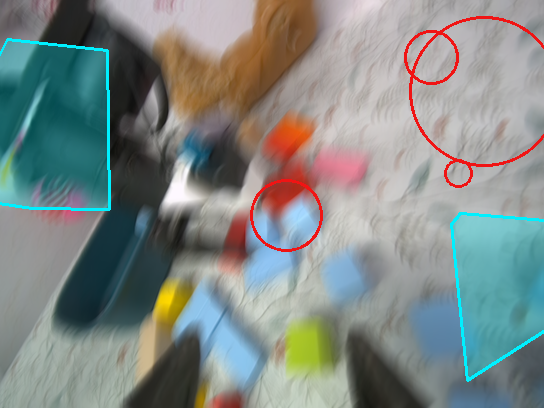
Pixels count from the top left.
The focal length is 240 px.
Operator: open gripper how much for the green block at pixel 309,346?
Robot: 0.04 meters
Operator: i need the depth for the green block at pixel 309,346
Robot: 0.18 meters
